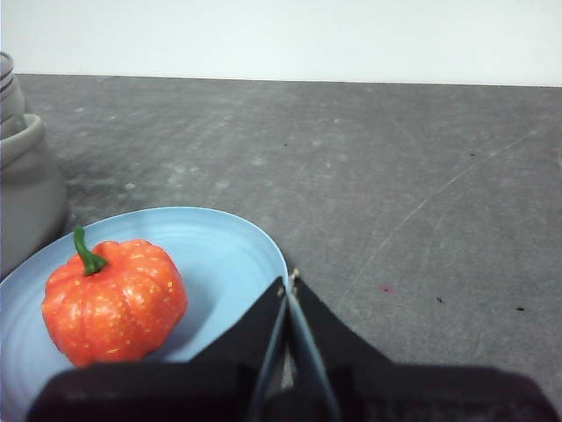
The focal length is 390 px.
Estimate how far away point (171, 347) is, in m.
0.254
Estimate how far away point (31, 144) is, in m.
0.254
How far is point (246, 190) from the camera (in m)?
0.418
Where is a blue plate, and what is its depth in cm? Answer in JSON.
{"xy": [226, 261], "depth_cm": 31.8}
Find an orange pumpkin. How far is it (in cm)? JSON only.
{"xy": [111, 311], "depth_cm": 21.3}
